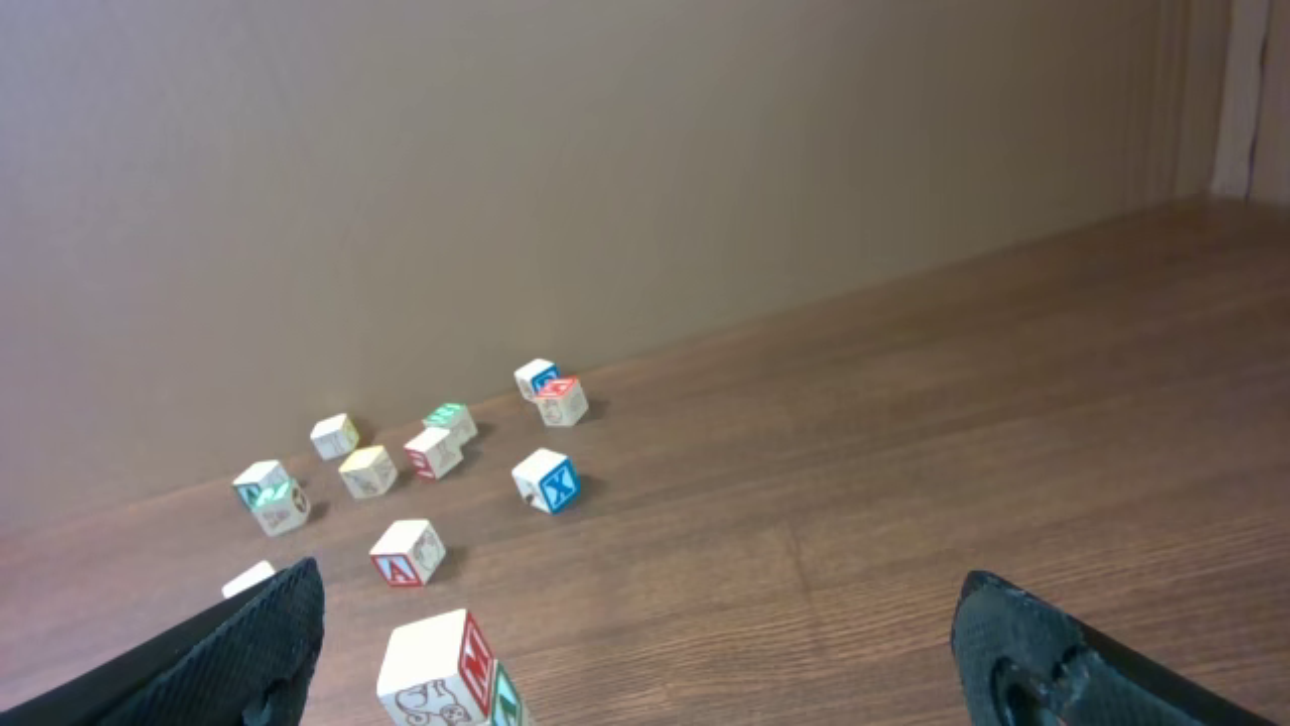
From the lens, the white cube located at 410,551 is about 41.2 cm away.
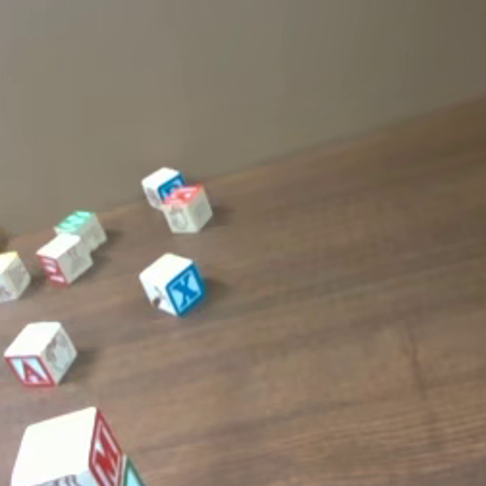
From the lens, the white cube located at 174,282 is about 44.4 cm away.
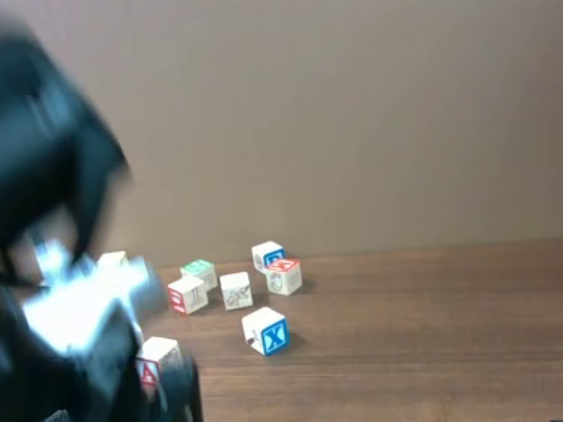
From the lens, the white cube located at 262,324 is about 44.6 cm away.
